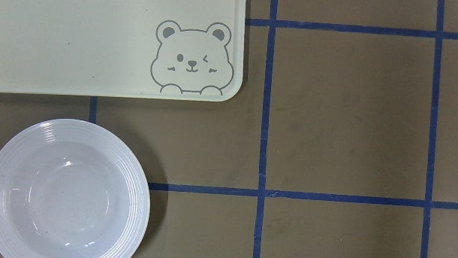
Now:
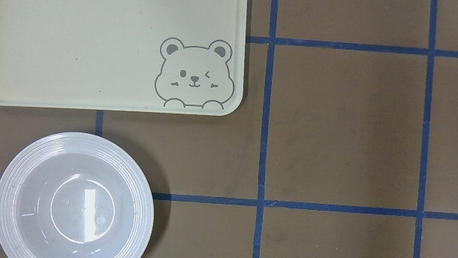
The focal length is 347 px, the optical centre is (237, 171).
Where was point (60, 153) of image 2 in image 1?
[52, 141]
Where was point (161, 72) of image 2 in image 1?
[157, 56]
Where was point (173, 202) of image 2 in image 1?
[170, 193]
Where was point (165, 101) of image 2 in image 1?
[161, 86]
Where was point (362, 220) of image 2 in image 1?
[367, 211]
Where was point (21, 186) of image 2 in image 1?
[11, 175]
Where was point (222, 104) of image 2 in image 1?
[221, 89]
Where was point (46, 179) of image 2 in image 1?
[38, 168]
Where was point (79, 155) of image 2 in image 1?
[72, 143]
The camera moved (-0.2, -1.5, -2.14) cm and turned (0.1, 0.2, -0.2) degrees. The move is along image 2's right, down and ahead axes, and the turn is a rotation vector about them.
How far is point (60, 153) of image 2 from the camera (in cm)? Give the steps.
In image 1: (52, 141)
Lens distortion: small
Corrected for the turn = (52, 141) rotated by (-0.1, -0.2, 0.2) degrees = (51, 141)
Shift in y = 141 - 153 = -12 px
Pixels from centre = 141 - 171 = -30 px
Depth = (focal length * move down - pixels from centre * move ahead) / shift = (347 * (-1.5) - (-30) * (-2.14)) / (-12) = (-520.5 - 64.2) / (-12) = -584.7 / (-12) = 48.7 cm
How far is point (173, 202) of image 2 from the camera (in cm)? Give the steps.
In image 1: (170, 193)
Lens distortion: small
Corrected for the turn = (170, 193) rotated by (-0.1, -0.2, 0.2) degrees = (169, 193)
Shift in y = 193 - 202 = -9 px, too small to triangulate
Estimated depth: about 51.7 cm
